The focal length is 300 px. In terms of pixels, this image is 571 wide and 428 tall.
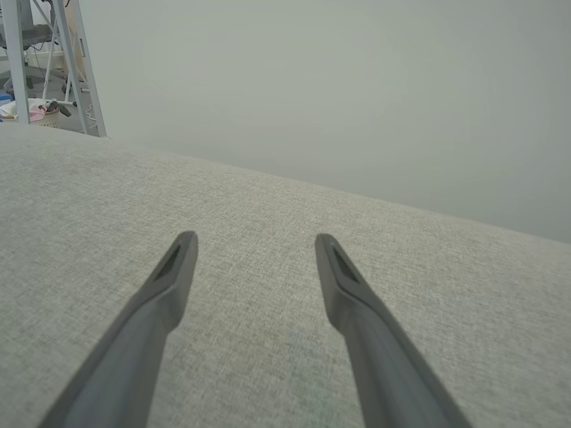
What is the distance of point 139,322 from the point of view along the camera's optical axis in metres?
0.068

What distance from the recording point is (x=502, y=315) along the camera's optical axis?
15.3 centimetres

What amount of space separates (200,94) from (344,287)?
539 millimetres

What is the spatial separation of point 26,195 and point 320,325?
8.75 inches

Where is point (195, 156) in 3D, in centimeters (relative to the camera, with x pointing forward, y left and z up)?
(60.7, 18.8, 12.1)

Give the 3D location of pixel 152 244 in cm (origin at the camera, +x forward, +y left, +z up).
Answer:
(16.2, 7.6, -1.8)

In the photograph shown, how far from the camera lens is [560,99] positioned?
1.204 ft

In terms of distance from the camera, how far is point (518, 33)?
35.1cm

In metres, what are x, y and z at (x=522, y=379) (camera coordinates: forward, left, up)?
(0.123, -0.091, -0.064)

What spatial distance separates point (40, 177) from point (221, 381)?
23.0 cm

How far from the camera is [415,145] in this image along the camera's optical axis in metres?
0.447

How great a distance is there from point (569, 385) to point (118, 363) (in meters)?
0.164

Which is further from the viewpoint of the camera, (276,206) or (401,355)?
(276,206)

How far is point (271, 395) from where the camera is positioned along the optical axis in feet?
0.336

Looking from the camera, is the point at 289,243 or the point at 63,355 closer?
the point at 63,355

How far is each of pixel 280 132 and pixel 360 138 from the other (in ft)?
0.431

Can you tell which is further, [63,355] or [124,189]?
[124,189]

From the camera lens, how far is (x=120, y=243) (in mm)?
159

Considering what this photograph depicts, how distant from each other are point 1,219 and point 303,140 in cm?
41.8

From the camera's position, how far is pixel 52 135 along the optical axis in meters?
0.332

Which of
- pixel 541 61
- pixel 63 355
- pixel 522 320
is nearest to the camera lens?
pixel 63 355

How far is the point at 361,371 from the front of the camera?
71 mm

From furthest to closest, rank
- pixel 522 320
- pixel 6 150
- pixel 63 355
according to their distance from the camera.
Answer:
pixel 6 150 > pixel 522 320 > pixel 63 355
